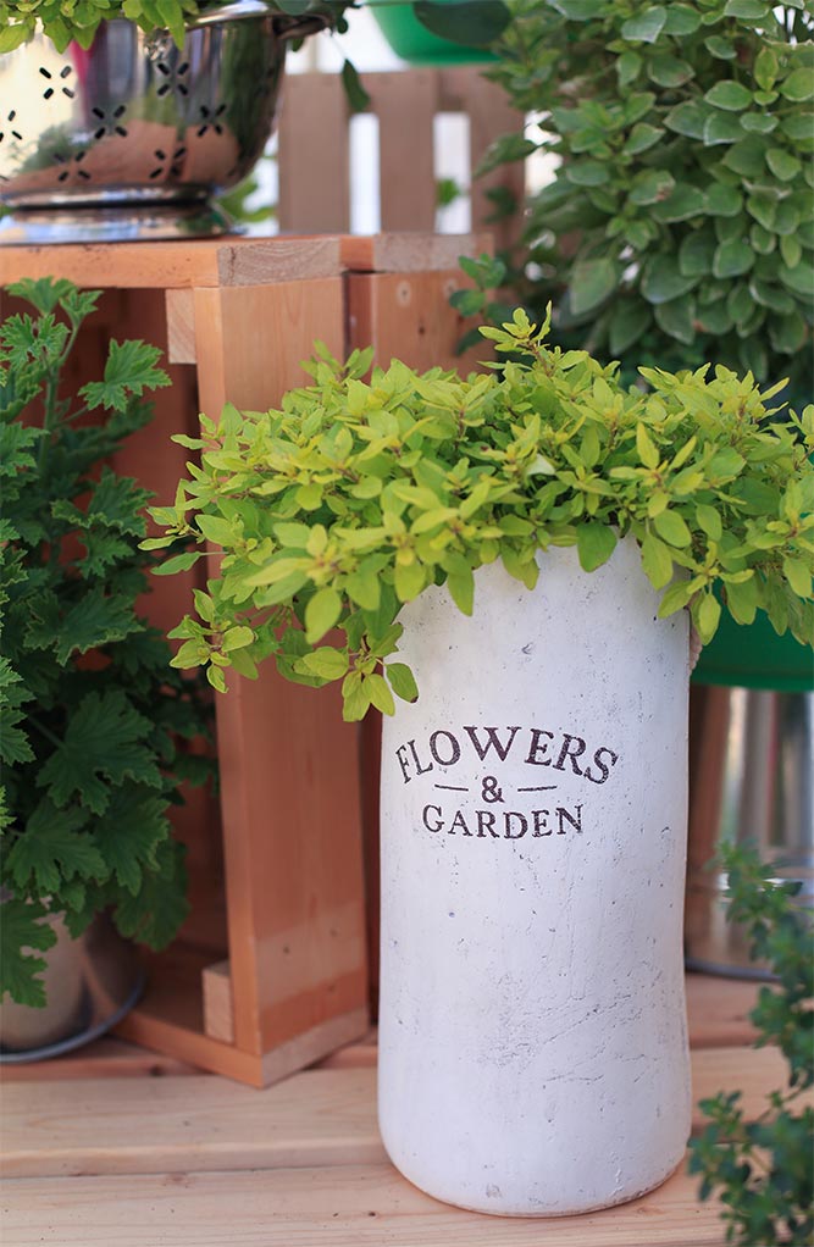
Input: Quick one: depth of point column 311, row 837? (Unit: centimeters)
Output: 108.3cm
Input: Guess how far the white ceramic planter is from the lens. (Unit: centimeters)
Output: 92.0cm
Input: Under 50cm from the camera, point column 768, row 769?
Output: No
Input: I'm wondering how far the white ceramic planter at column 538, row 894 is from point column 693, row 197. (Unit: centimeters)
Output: 37.0cm
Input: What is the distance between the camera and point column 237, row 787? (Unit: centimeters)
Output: 104.8cm
